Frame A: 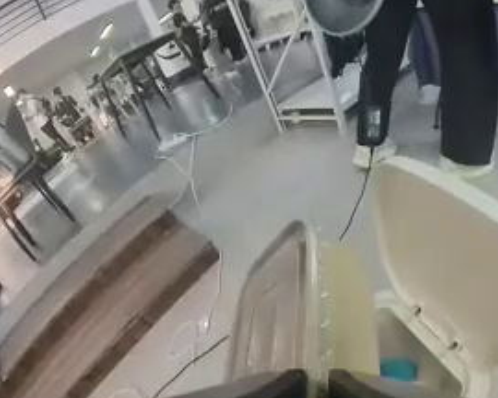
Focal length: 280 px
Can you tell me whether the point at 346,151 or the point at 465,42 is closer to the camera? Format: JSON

{"estimate": "point at 465,42"}

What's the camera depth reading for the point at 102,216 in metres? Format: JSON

{"estimate_m": 1.60}

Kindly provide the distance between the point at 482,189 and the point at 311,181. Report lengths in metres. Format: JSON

{"estimate_m": 0.81}

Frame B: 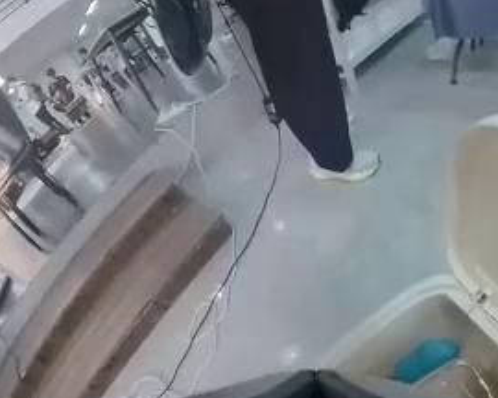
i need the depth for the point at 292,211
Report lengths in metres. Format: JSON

{"estimate_m": 1.11}

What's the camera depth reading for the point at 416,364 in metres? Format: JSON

{"estimate_m": 0.43}

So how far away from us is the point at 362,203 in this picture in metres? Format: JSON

{"estimate_m": 0.95}

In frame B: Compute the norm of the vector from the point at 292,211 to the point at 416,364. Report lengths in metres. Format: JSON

{"estimate_m": 0.76}

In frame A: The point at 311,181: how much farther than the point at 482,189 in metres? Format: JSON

{"estimate_m": 0.56}

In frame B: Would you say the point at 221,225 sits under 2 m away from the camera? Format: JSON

{"estimate": true}

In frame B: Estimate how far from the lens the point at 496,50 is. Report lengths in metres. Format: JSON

{"estimate_m": 1.20}

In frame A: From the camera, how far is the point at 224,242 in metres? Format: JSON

{"estimate_m": 1.34}

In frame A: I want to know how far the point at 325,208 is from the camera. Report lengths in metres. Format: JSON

{"estimate_m": 1.20}

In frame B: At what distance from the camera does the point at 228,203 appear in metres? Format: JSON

{"estimate_m": 1.37}

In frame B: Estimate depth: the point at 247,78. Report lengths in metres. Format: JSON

{"estimate_m": 1.85}

